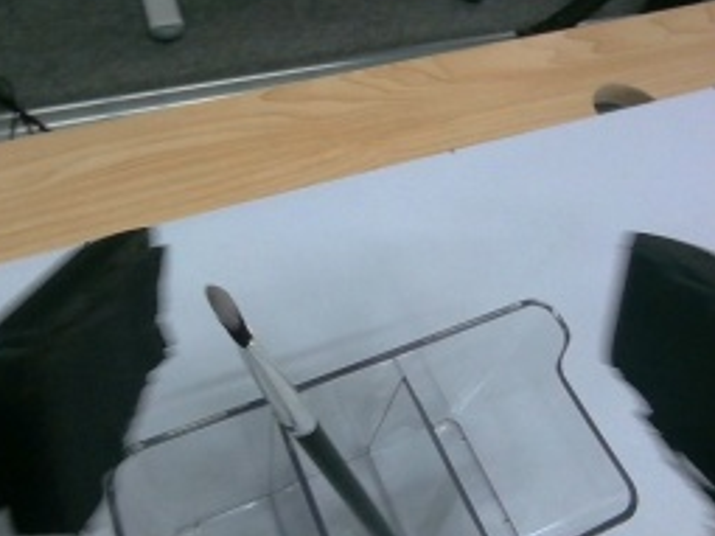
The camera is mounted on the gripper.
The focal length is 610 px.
Give me the depth of the spot at (500, 293). Give it in centimetres. Tell me briefly.
29.9 cm.

Could you estimate how far the pen near (298, 416) is from the camera? Give it in centimetres. Tell me briefly.
It's about 15.0 cm away.

What distance separates the organizer near (492, 472) from the camera? Give it in centimetres. Tell me briefly.
Depth: 25.3 cm.

